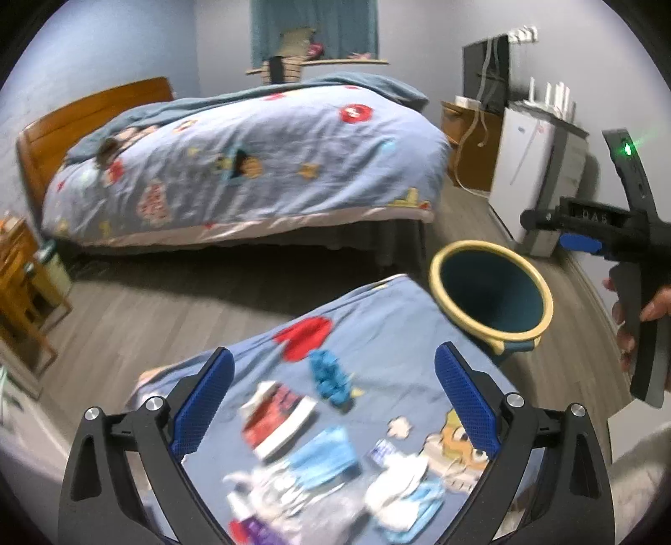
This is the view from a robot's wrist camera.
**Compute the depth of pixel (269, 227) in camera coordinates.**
60.1 centimetres.

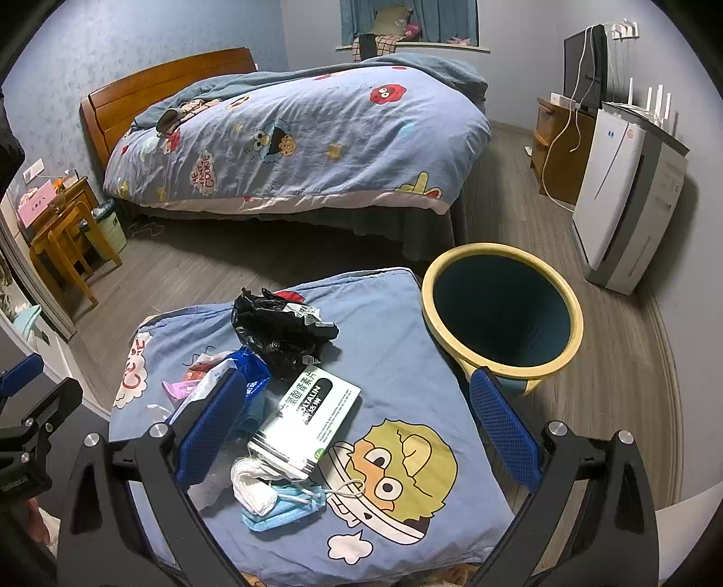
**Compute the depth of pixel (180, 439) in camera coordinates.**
6.4 centimetres.

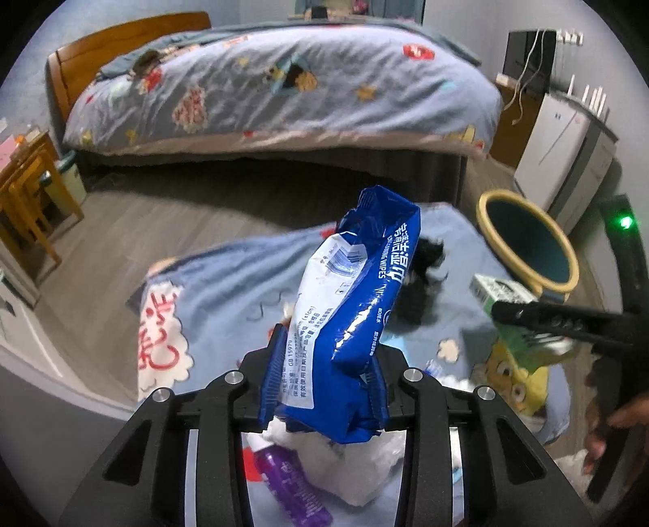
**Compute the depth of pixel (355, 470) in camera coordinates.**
13.8 centimetres.

